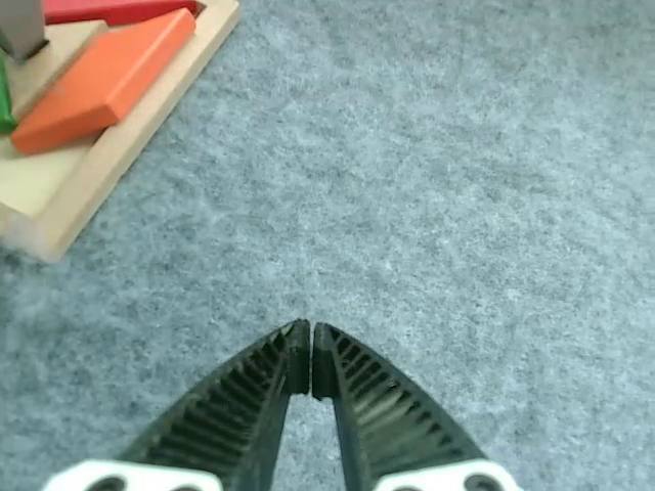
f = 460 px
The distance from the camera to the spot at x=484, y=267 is 17.3 cm.
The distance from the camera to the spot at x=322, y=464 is 14.1 cm.
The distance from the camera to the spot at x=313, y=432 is 14.4 cm.
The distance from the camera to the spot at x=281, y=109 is 17.8 cm.
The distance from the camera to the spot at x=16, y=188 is 14.9 cm.
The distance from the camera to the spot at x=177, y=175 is 16.2 cm.
